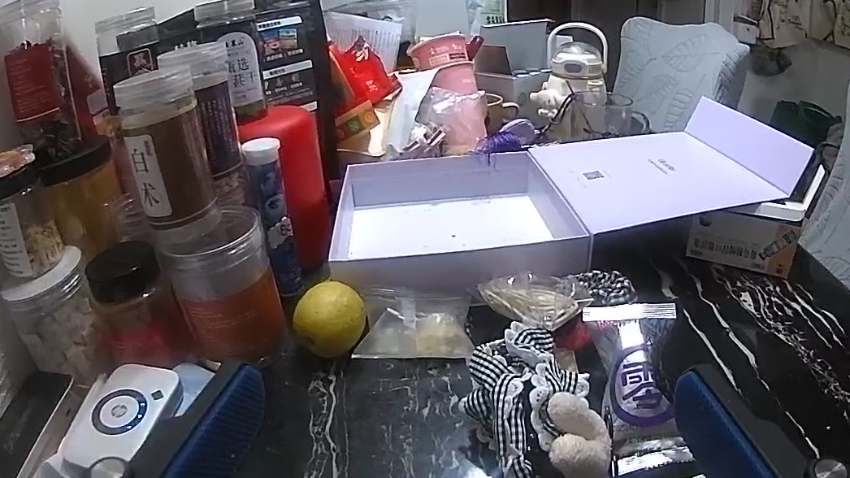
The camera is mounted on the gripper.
[request] Reading the image line by line, starting at the top like a page of text, which of the purple-and-silver snack packet near (638, 394) or the lemon comes later?
[reply] the purple-and-silver snack packet
[request] If the photo were rotated 180 degrees, would the purple-and-silver snack packet near (638, 394) be to the left or right of the lemon?
[reply] left
[request] After rotating the image 180 degrees, is the lemon on the left or right of the purple-and-silver snack packet near (638, 394)?
[reply] right
